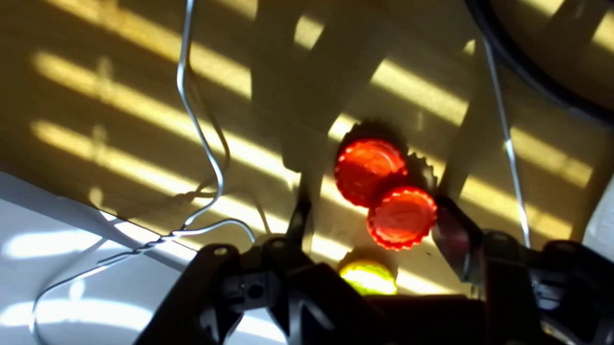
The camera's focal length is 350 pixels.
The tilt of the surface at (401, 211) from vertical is 86 degrees.
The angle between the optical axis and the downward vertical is 18 degrees.
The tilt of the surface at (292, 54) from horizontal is 0 degrees.
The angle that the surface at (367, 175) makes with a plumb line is 89 degrees.
